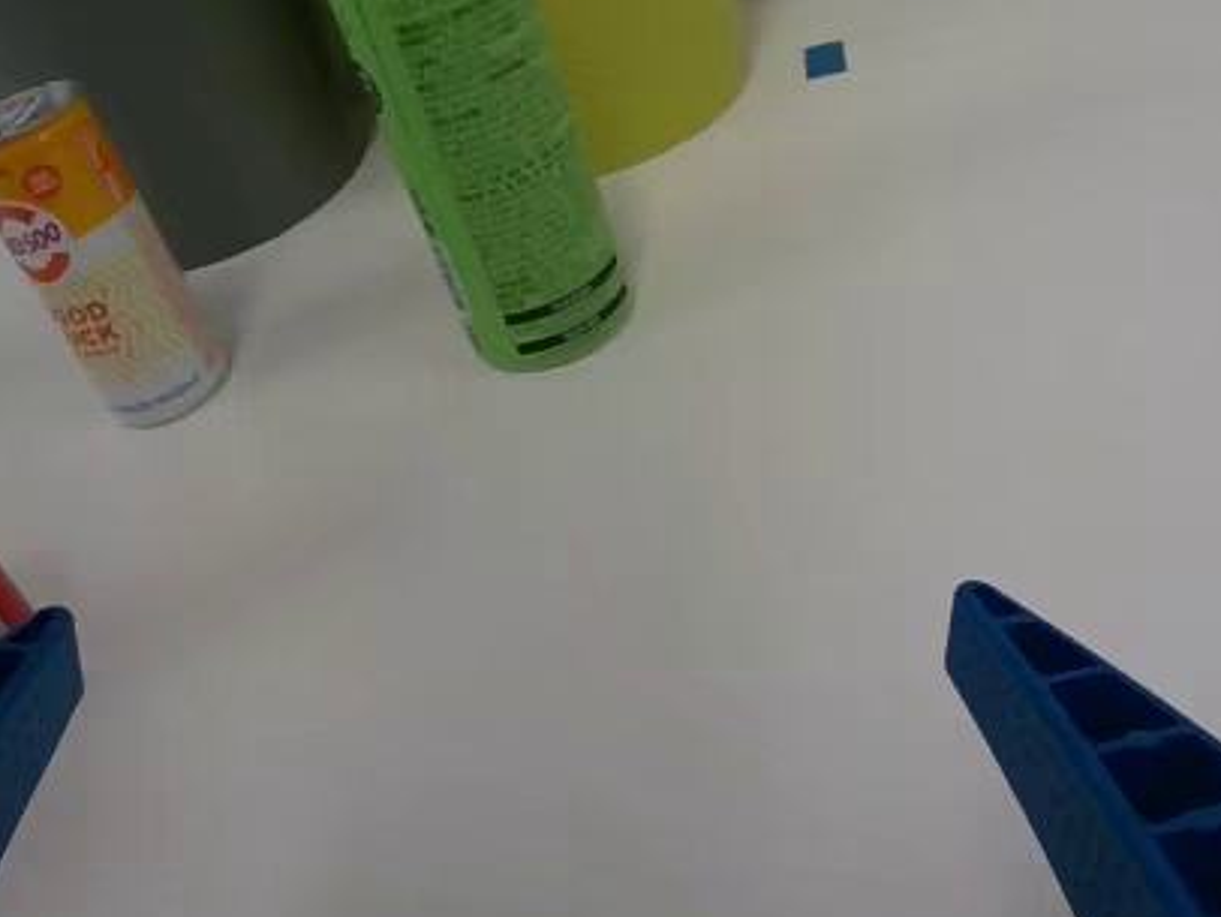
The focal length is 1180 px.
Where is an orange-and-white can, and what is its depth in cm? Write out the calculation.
Location: (46, 175)
Edge pixels: (3, 100), (189, 410)
Span in the image = √((189 − 3)² + (410 − 100)²) = 362 px
Actual span ≈ 14.0 cm
Distance from the camera = focal length × actual span ÷ span in the image = 1180 × 14.0 ÷ 362 = 45.6 cm
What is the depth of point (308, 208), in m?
0.609
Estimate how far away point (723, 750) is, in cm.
27.5
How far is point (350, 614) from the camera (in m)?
0.352
